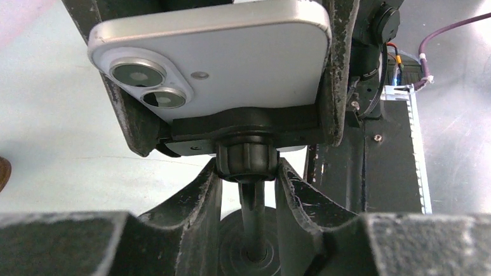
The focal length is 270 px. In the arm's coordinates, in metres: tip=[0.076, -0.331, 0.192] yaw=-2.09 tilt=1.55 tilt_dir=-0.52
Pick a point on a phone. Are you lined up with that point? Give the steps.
Phone: at (202, 61)
Going straight down, the gripper lands at: (251, 162)
Error right in the picture ≈ -0.003 m
Error up in the picture ≈ -0.012 m (measured in the arm's xy plane; from this camera angle, the point appears above the landing spot)
Picture right, in the arm's axes = (cos(yaw), sin(yaw)) = (cos(-2.09), sin(-2.09)) = (-0.496, -0.868)
Picture up, in the arm's axes = (-sin(yaw), cos(yaw)) = (0.868, -0.496)
Move = error right · picture right + error up · picture up = -0.003 · (-0.496, -0.868) + (-0.012) · (0.868, -0.496) = (-0.009, 0.009) m
Goal = tip + move = (0.076, -0.331) + (-0.009, 0.009) = (0.067, -0.322) m
Distance to move = √((-0.009)² + 0.009²) = 0.013 m
Lined up (within 0.02 m)? 0.013 < 0.02, so yes
